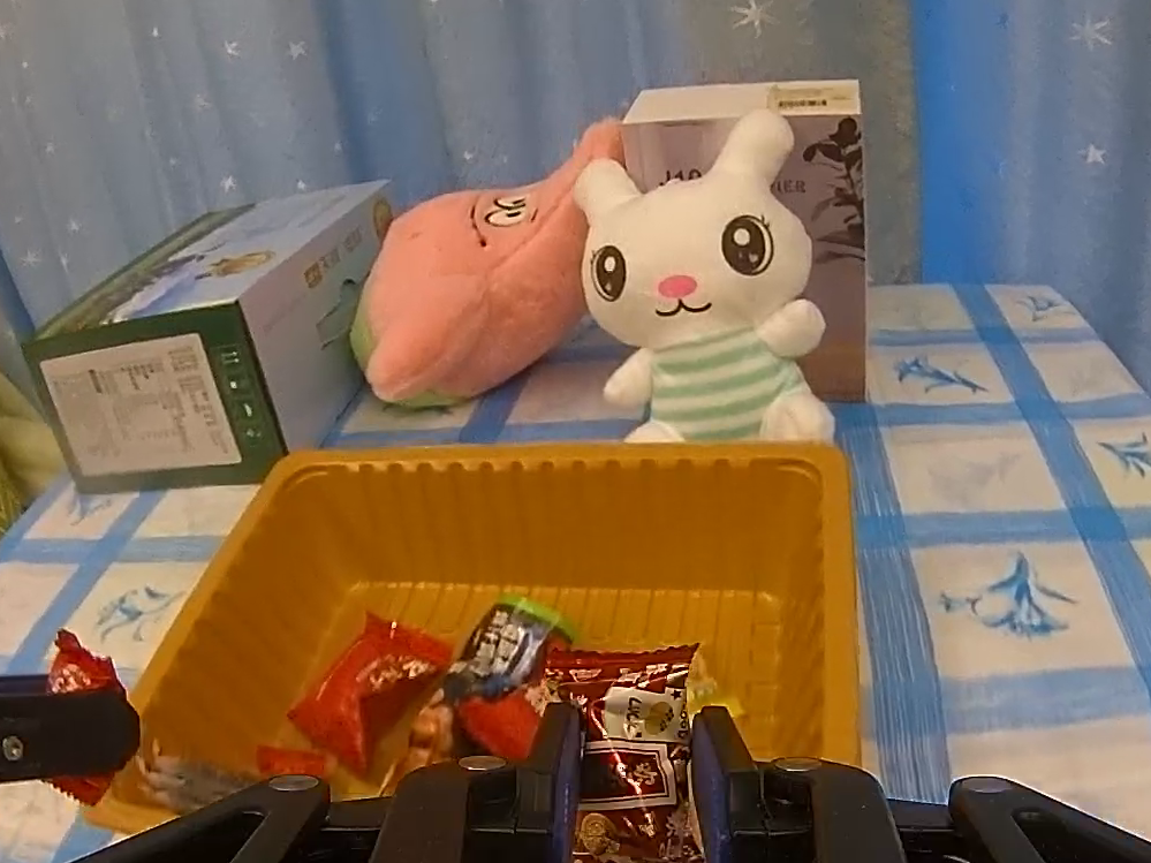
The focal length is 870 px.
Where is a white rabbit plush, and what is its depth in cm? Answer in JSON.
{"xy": [697, 272], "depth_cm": 41.1}
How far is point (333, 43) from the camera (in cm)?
71.7
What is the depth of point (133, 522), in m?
0.512
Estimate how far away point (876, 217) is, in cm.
64.7
